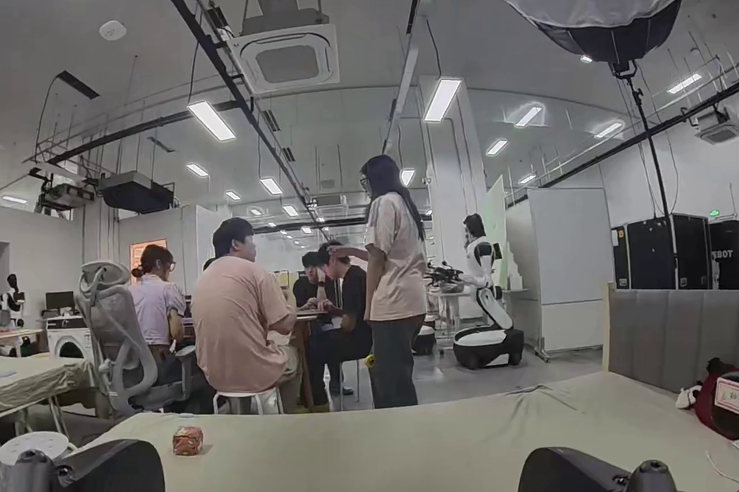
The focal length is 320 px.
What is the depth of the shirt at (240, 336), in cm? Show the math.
Actual size: about 62.8 cm
Edge pixels: (238, 391), (243, 258)
Size in pixels = sqrt((243 - 238)^2 + (391 - 258)^2) = 133 px
Distance = focal length * actual size / size in pixels = 320 * 62.8 / 133 = 151.1 cm
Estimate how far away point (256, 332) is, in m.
1.46
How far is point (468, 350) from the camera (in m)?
2.96
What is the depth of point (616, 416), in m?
0.69
